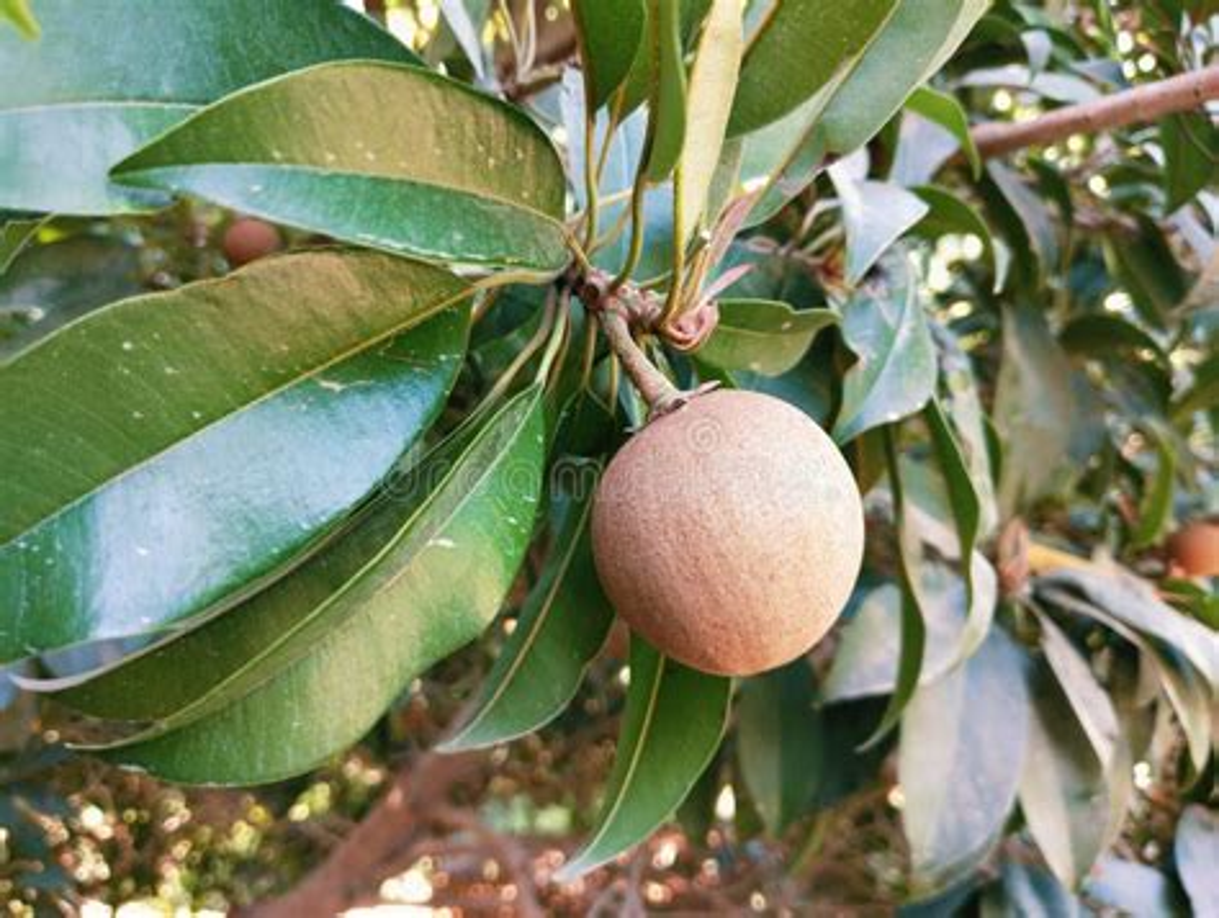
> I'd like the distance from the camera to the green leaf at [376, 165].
13.7 in.
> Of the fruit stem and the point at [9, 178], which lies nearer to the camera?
The point at [9, 178].
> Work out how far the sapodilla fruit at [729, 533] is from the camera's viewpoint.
14.7 in.
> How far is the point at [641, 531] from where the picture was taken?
15.0 in.
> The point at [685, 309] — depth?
15.8 in.
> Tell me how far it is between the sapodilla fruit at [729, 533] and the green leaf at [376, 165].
4.2 in.
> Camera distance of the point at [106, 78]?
13.8 in.
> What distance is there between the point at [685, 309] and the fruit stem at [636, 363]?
0.7 in.
